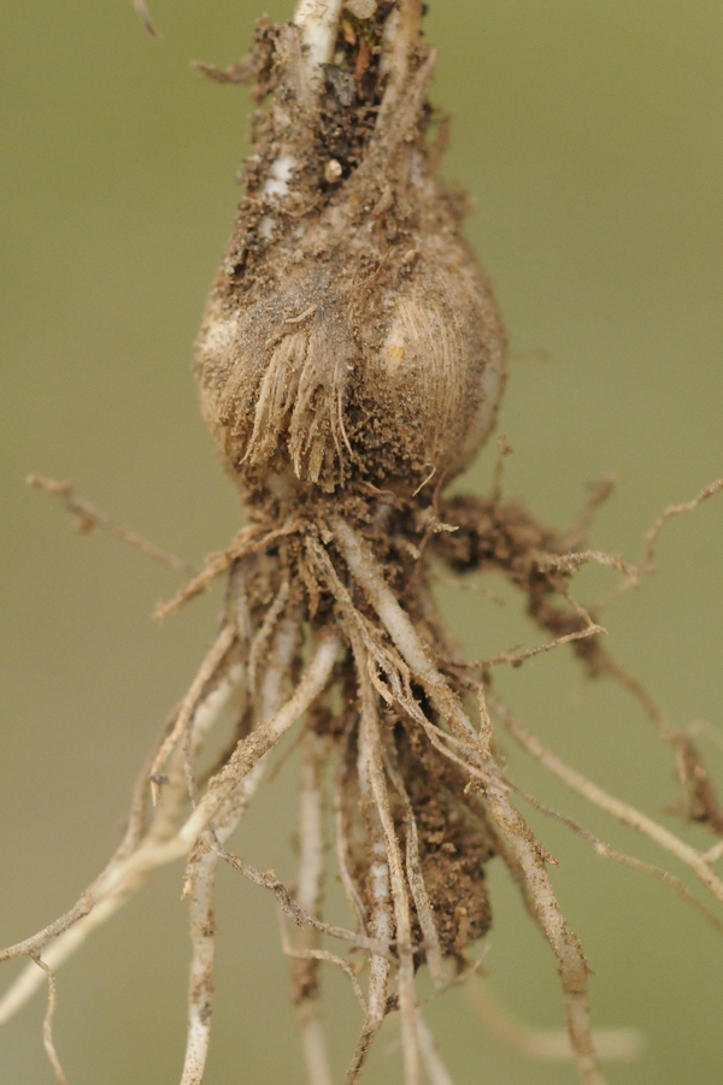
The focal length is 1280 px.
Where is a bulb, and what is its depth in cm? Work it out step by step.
Pixel: (348, 286)
Endpoints: (348, 15), (356, 481)
Apparent span = sqrt((356 - 348)**2 + (481 - 15)**2) = 466 px
Physical span ~ 2.4 cm
Depth = focal length * physical span / apparent span = 1280 * 2.4 / 466 = 6.6 cm
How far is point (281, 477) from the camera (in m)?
0.067
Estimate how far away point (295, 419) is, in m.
0.063
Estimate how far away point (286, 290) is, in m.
0.064
